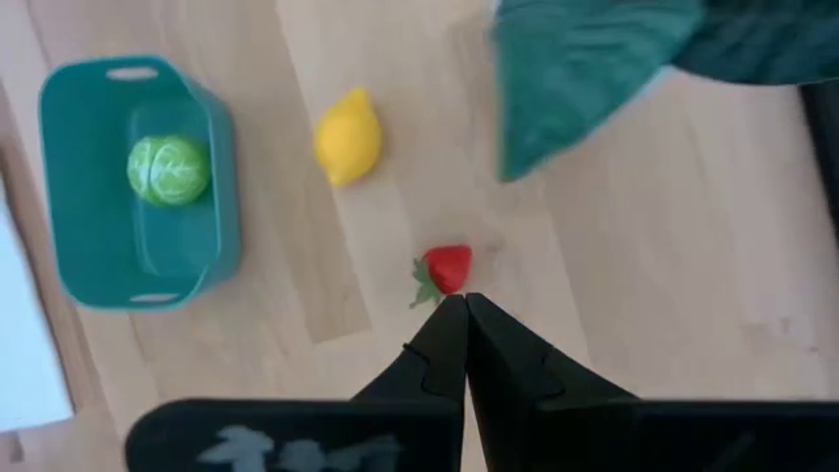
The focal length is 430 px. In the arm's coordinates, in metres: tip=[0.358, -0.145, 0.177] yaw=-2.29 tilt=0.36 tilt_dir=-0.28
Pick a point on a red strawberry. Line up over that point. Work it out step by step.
Red strawberry: pixel (441, 269)
Where the gripper would land: (484, 253)
Error right in the picture ≈ -0.026 m
Error up in the picture ≈ -0.007 m
Picture right, in the arm's axes = (cos(yaw), sin(yaw)) = (cos(-2.29), sin(-2.29)) = (-0.659, -0.752)
Picture up, in the arm's axes = (-sin(yaw), cos(yaw)) = (0.752, -0.659)
Move = error right * picture right + error up * picture up = -0.026 * (-0.659, -0.752) + (-0.007) * (0.752, -0.659) = (0.012, 0.024) m
Goal = tip + move = (0.358, -0.145) + (0.012, 0.024) = (0.370, -0.121) m
Length of the move = sqrt(0.012^2 + 0.024^2) = 0.027 m
Already lined up (within 0.02 m)? 0.027 >= 0.02, so no
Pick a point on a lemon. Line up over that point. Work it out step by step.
Lemon: pixel (348, 133)
Where the gripper would land: (484, 253)
Error right in the picture ≈ -0.081 m
Error up in the picture ≈ 0.076 m
Picture right, in the arm's axes = (cos(yaw), sin(yaw)) = (cos(-2.29), sin(-2.29)) = (-0.659, -0.752)
Picture up, in the arm's axes = (-sin(yaw), cos(yaw)) = (0.752, -0.659)
Move = error right * picture right + error up * picture up = -0.081 * (-0.659, -0.752) + 0.076 * (0.752, -0.659) = (0.111, 0.011) m
Goal = tip + move = (0.358, -0.145) + (0.111, 0.011) = (0.469, -0.134) m
Length of the move = sqrt(0.111^2 + 0.011^2) = 0.112 m
Already lined up (within 0.02 m)? 0.112 >= 0.02, so no
